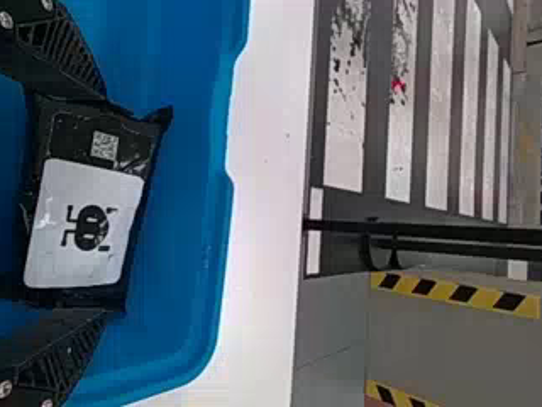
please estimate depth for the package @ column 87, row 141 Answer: about 0.19 m
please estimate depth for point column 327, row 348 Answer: about 1.92 m
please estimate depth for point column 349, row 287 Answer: about 2.08 m
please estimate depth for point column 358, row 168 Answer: about 2.13 m
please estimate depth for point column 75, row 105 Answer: about 0.18 m
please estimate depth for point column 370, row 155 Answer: about 2.24 m
